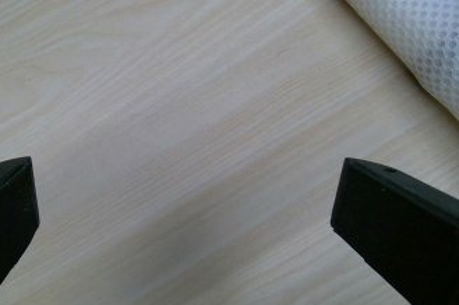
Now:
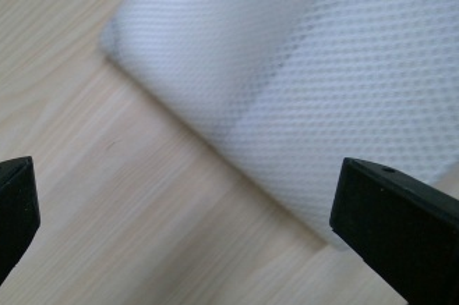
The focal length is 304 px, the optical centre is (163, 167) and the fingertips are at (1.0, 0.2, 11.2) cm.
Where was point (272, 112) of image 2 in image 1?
out of view
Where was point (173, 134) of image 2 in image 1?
[365, 50]
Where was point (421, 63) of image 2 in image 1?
out of view
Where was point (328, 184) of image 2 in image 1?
out of view
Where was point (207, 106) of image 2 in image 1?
[420, 25]
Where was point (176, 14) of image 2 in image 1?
out of view
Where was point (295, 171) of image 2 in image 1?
out of view
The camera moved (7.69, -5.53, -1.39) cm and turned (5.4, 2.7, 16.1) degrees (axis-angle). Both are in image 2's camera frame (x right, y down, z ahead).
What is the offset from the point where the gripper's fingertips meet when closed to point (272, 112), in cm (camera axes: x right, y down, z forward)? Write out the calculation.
Match in image 1: out of view, so can't triangulate
Depth by eye ≈ 17.7 cm
Right of the camera = (x - centre x) * depth / focal length = (272 - 163) * 17.7 / 304 = 6.3 cm
Down from the camera = (y - centre y) * depth / focal length = (112 - 167) * 17.7 / 304 = -3.2 cm
Offset = (right, down, depth) - fingertips = (6.3, -3.2, 17.7) - (1.0, 0.2, 11.2) = (5.3, -3.4, 6.5) cm
Is that point where the fingertips would close? no
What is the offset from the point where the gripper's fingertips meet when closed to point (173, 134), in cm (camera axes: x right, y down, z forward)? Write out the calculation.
Match in image 1: (365, 50)
Lens distortion: small
With the camera's turn undone = (365, 50) rotated by (-5.4, -2.7, -16.1) degrees = (305, 38)
Disparity in x = 305 - 173 = 132 px
Pixels from centre = 305 - 163 = 142 px
Depth = (focal length * move right - pixels from centre * move ahead) / disparity = (304 * 7.69 - 142 * (-1.39)) / 132 = (2337.76 - (-197.38)) / 132 = 2535.14 / 132 = 19.2 cm
Right of the camera = (x - centre x) * depth / focal length = (173 - 163) * 19.2 / 304 = 0.6 cm
Down from the camera = (y - centre y) * depth / focal length = (134 - 167) * 19.2 / 304 = -2.1 cm
Offset = (right, down, depth) - fingertips = (0.6, -2.1, 19.2) - (1.0, 0.2, 11.2) = (-0.4, -2.3, 8.0) cm
Is that point where the fingertips would close? no
